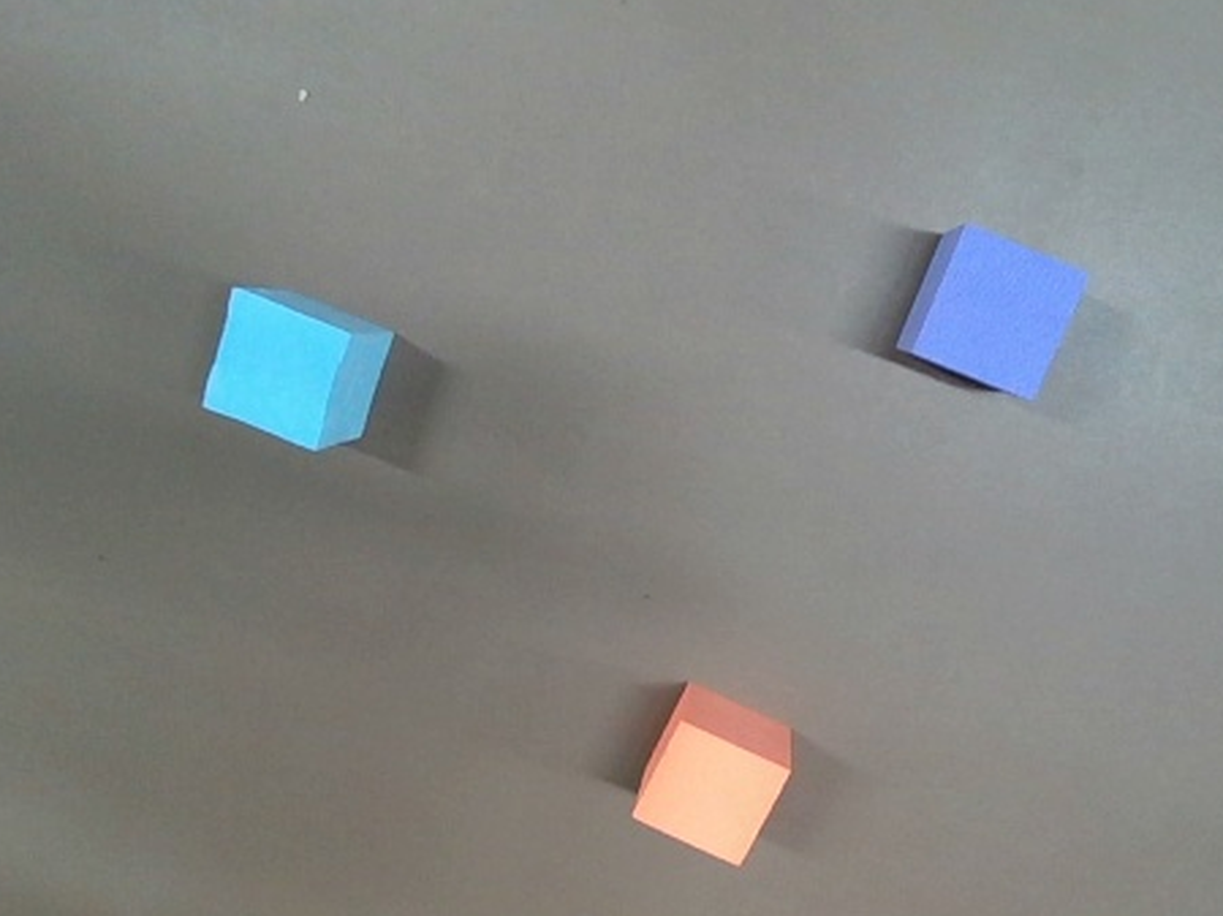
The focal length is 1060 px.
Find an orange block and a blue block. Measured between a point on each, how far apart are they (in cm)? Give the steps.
Orange block: pixel (724, 759), depth ≈ 52.8 cm
Blue block: pixel (300, 360), depth ≈ 48.4 cm
Gap in the image plane ≈ 27.5 cm
Depth gap = 52.8 - 48.4 = 4.4 cm
Straight-line distance = sqrt(gap in the image plane^2 + depth gap^2) = sqrt(27.5^2 + 4.4^2) = 27.8 cm
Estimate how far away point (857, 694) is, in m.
0.577
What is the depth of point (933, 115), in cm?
50.0
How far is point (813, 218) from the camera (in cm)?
51.6
